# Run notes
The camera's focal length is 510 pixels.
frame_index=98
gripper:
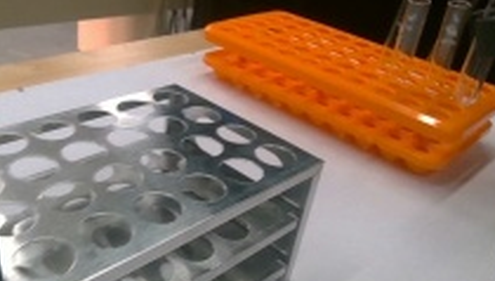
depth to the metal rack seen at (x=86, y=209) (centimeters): 18
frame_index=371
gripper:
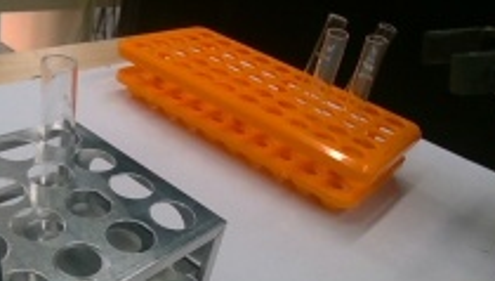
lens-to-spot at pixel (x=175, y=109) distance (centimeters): 43
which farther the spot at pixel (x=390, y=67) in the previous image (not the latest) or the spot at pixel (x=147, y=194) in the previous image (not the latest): spot at pixel (x=390, y=67) in the previous image (not the latest)
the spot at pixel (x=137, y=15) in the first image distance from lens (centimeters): 192
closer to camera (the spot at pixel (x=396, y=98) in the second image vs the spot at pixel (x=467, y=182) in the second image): spot at pixel (x=467, y=182) in the second image
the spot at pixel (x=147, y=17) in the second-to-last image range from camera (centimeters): 192
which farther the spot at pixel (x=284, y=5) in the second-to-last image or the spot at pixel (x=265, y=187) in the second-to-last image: spot at pixel (x=284, y=5) in the second-to-last image
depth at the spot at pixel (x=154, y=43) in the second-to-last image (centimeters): 62
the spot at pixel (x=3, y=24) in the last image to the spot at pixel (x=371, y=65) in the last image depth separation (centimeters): 183
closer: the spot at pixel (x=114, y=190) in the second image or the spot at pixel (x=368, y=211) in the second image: spot at pixel (x=114, y=190) in the second image
